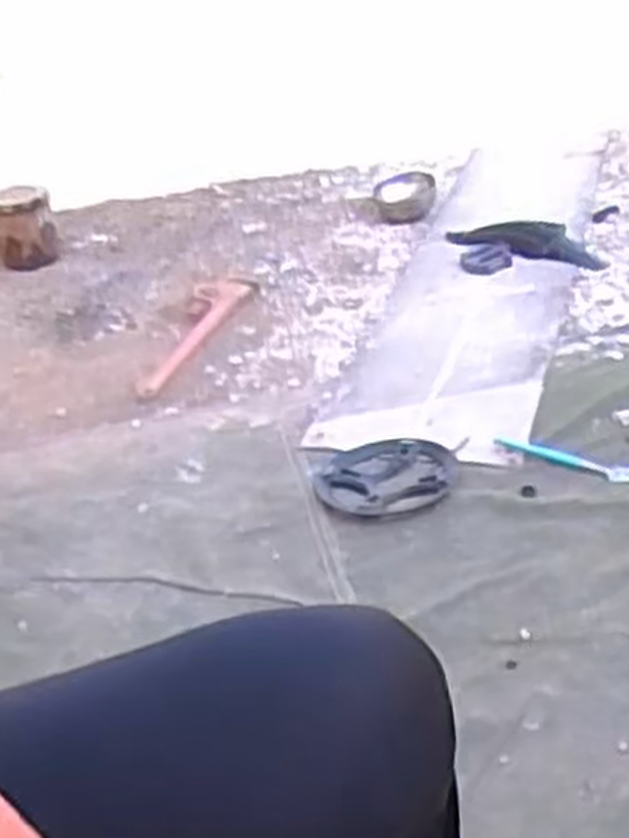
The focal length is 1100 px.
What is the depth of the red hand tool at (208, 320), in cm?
184.1
